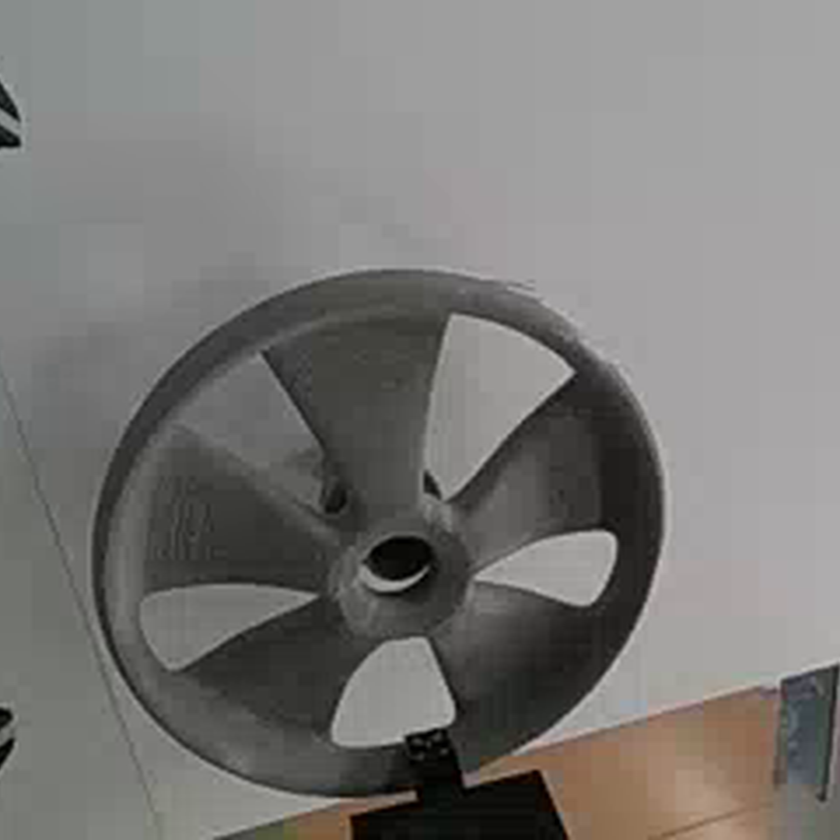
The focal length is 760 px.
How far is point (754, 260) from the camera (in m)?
0.501
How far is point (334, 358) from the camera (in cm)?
33.5
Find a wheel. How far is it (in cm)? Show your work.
Position in the image: (365, 404)
Edge pixels: (95, 602), (655, 462)
Apparent span = √((655 - 95)² + (602 - 462)²) = 577 px
Physical span ≈ 27.6 cm
Depth = focal length · physical span / apparent span = 760 · 27.6 / 577 = 36.4 cm
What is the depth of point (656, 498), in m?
0.386
